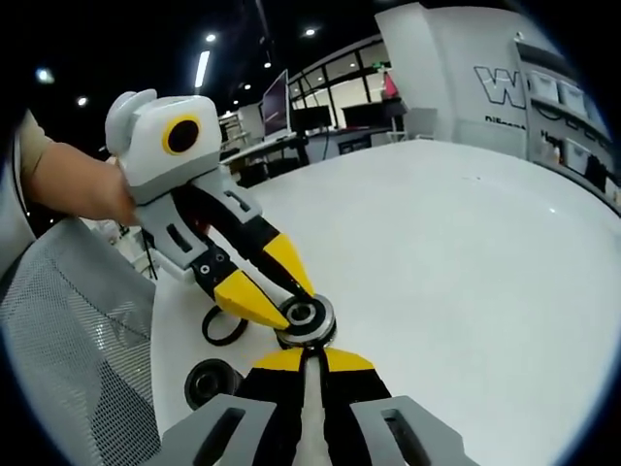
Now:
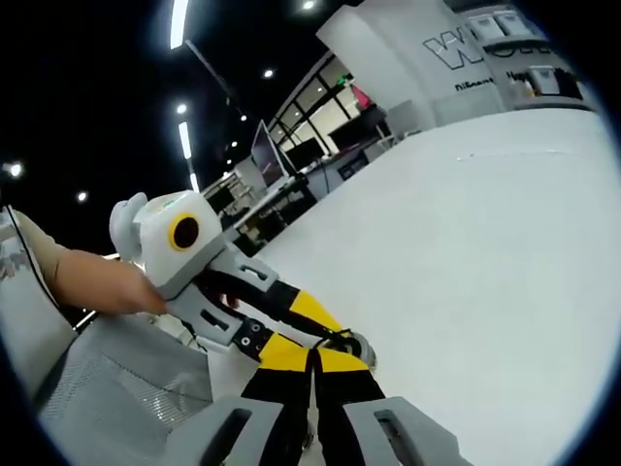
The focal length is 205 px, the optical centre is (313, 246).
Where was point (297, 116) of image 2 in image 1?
[319, 81]
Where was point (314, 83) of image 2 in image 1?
[350, 57]
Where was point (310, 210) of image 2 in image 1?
[302, 169]
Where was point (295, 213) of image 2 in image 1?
[281, 169]
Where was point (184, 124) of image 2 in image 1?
[207, 53]
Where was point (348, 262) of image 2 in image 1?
[331, 227]
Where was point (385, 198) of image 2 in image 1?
[383, 182]
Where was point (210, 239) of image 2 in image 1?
[205, 152]
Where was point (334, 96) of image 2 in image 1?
[363, 76]
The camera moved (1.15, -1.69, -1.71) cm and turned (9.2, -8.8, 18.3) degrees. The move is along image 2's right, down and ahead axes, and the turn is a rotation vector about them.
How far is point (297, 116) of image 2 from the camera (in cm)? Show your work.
Same point in image 1: (319, 81)
Lens distortion: too large to triangulate
Depth by eye ≈ 353.8 cm
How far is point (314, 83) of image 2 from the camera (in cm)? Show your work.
Same point in image 1: (350, 57)
Lens distortion: too large to triangulate
Depth by eye ≈ 268.5 cm
